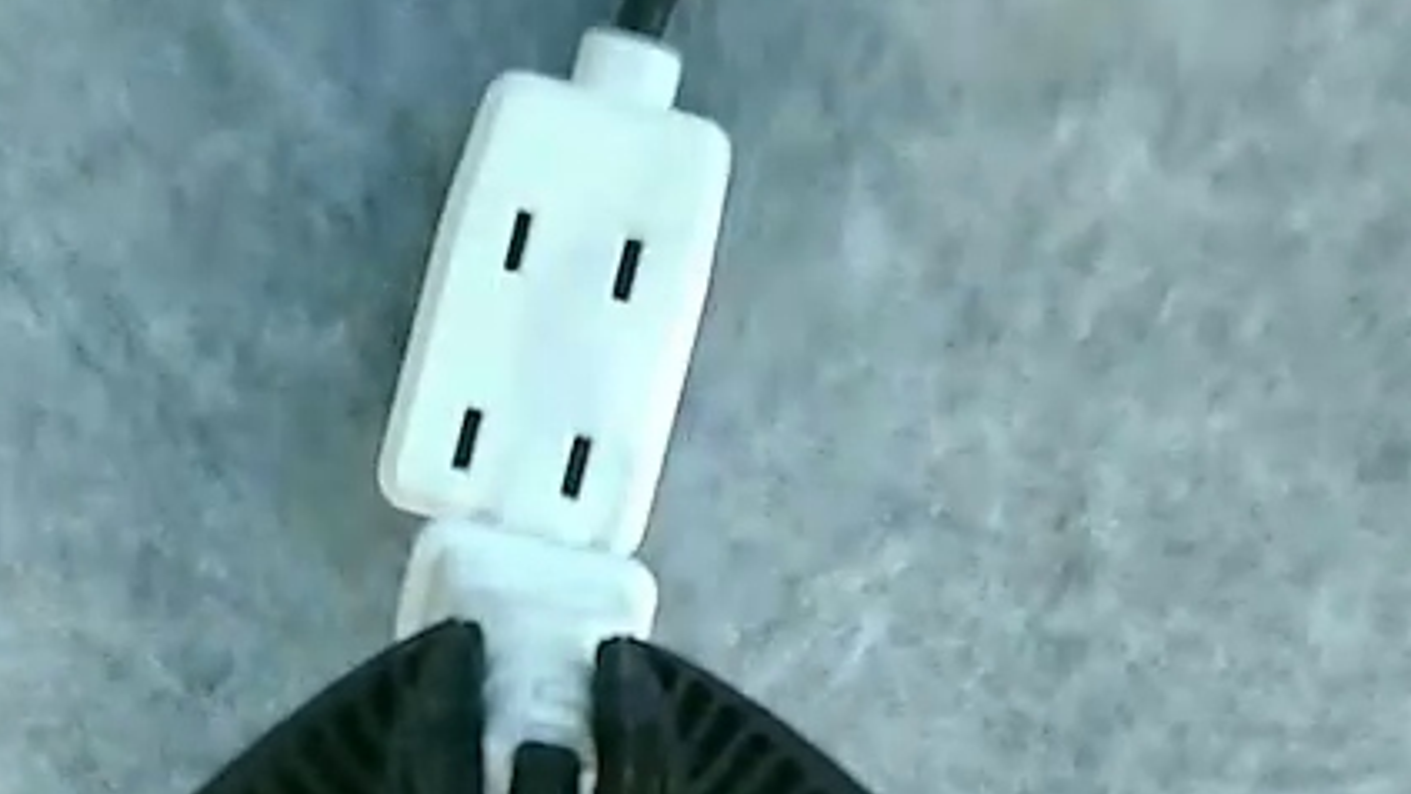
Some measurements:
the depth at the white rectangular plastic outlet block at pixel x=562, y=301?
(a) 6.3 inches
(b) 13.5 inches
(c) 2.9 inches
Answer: a
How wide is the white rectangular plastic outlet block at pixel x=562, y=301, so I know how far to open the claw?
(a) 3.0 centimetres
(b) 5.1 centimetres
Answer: a
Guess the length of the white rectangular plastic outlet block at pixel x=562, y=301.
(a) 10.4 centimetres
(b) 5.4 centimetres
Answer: b
